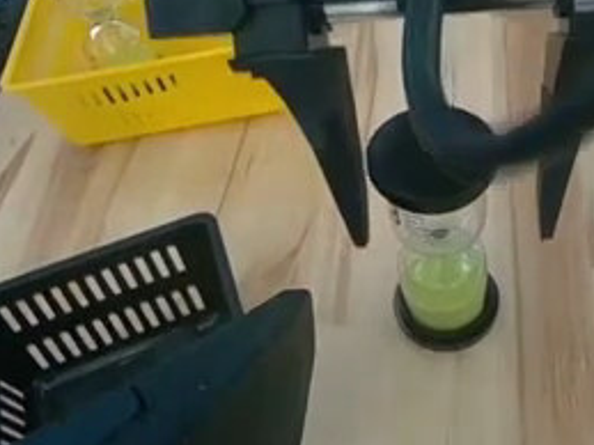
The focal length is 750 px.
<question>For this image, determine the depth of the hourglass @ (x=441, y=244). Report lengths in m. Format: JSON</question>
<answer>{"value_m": 0.265}</answer>
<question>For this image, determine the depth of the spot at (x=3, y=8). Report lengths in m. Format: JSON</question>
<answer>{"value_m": 0.519}</answer>
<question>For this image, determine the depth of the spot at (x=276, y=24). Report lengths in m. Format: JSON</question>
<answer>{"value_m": 0.233}</answer>
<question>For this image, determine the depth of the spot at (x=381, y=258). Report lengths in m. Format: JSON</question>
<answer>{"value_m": 0.354}</answer>
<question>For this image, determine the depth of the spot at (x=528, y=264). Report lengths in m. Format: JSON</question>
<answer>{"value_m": 0.331}</answer>
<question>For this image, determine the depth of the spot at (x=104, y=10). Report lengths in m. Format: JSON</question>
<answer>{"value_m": 0.428}</answer>
